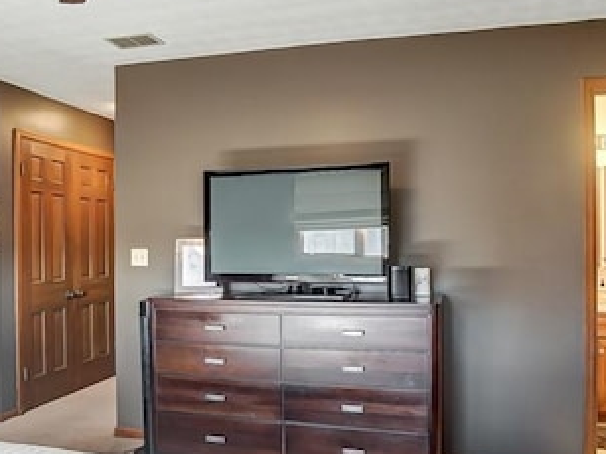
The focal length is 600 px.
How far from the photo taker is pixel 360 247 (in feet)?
10.5

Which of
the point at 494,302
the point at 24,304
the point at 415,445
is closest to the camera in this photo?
the point at 415,445

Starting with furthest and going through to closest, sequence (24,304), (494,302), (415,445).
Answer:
(24,304) > (494,302) > (415,445)

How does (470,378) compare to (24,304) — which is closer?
(470,378)

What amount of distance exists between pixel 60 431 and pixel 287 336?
202cm

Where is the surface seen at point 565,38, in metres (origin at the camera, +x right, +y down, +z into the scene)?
(1.44, -1.03, 3.39)

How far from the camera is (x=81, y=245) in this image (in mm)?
5236

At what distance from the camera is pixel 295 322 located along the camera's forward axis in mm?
3054

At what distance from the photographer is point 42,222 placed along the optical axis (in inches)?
186

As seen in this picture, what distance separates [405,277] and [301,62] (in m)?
1.51

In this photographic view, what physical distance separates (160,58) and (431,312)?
2.40m

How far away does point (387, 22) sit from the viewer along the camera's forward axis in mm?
3368

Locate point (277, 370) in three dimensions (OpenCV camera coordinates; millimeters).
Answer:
(-135, 746, 3067)

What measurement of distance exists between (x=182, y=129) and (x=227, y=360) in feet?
5.28

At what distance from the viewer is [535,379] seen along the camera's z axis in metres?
3.33

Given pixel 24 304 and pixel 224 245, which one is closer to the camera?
pixel 224 245

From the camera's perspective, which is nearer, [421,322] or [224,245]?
[421,322]

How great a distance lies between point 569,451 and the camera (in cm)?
327

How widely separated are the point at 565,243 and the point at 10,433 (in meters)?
3.73

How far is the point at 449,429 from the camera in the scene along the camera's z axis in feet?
11.2

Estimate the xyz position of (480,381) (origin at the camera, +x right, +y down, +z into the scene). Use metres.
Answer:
(1.01, 0.89, 3.39)

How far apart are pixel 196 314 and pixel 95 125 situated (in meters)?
3.06

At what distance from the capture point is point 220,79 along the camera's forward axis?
12.8 ft
